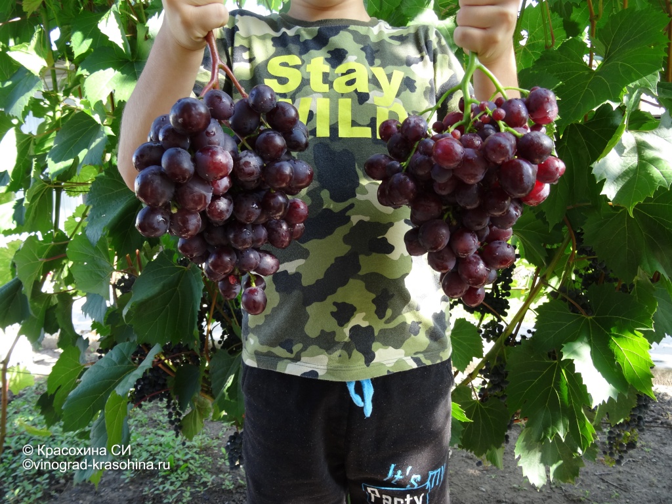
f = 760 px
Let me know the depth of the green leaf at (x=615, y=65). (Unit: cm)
100.8 cm
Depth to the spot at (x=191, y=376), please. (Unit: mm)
1493 mm
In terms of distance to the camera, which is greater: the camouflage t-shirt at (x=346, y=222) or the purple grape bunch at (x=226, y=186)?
the camouflage t-shirt
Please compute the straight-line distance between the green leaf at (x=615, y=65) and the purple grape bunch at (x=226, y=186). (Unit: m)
0.593 m
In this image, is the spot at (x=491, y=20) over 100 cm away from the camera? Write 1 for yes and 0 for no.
0
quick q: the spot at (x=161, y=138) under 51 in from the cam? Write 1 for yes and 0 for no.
1
